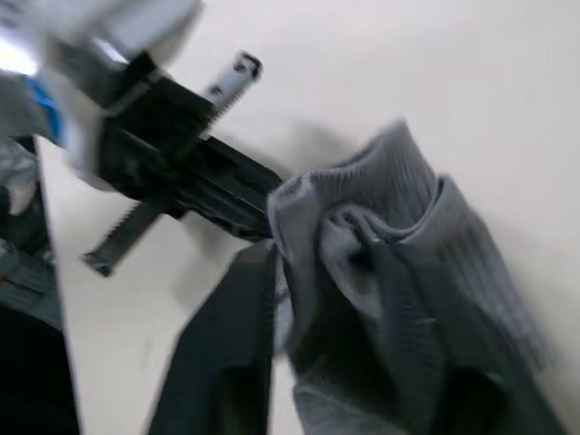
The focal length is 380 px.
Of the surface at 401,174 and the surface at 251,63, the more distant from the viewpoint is the surface at 251,63.
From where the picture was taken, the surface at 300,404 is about 0.104 m away.
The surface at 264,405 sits 0.063 m from the camera.
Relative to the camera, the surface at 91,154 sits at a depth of 0.153 m.
